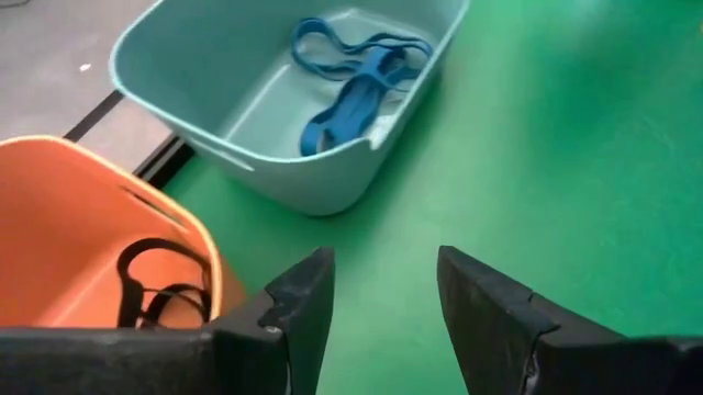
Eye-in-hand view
1. With columns numbered from the right edge, is the column shift that would bring the teal basket at column 203, row 66 to the centre negative or positive?
negative
2. The teal basket at column 203, row 66 gets reached by a sideways scan starting at the image centre if the scan goes which way, right or left?
left
